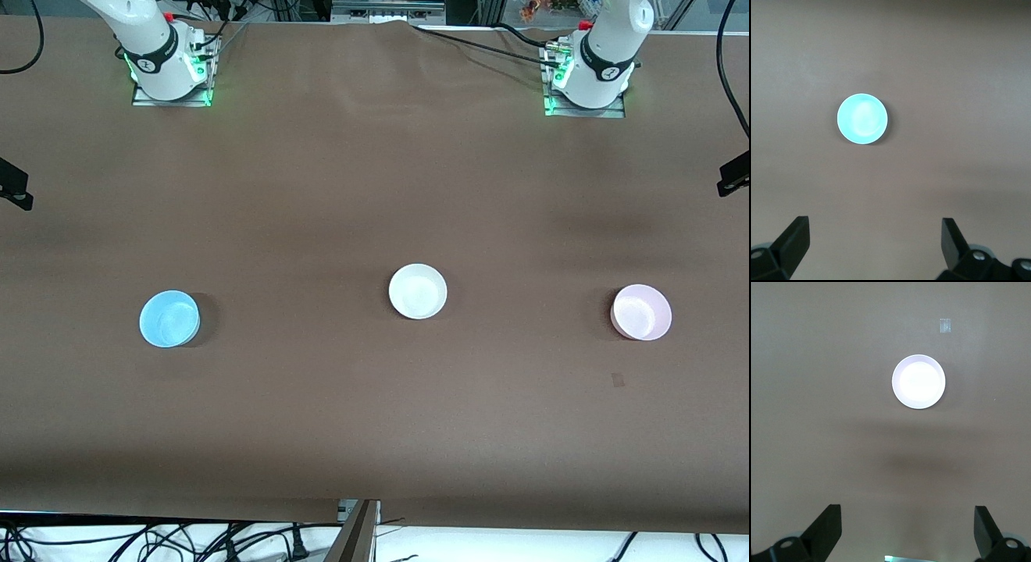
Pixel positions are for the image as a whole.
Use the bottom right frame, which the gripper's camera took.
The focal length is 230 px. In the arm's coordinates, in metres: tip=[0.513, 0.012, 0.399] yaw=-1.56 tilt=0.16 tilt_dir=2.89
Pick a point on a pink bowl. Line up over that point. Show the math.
Pink bowl: at (918, 382)
Where the gripper would land: (925, 410)
Error right in the image ~ -0.016 m
Error up in the image ~ 0.069 m
Image right, in the arm's axes = (cos(yaw), sin(yaw)) = (cos(-1.56), sin(-1.56)) = (0.011, -1.000)
Image up, in the arm's axes = (-sin(yaw), cos(yaw)) = (1.000, 0.011)
Move = error right * image right + error up * image up = -0.016 * (0.011, -1.000) + 0.069 * (1.000, 0.011) = (0.069, 0.017) m
New position = tip + move = (0.513, 0.012) + (0.069, 0.017) = (0.582, 0.029) m
Distance to move = sqrt(0.069**2 + 0.017**2) = 0.071 m
Lined up before the move (within 0.02 m)? 0.071 >= 0.02, so no
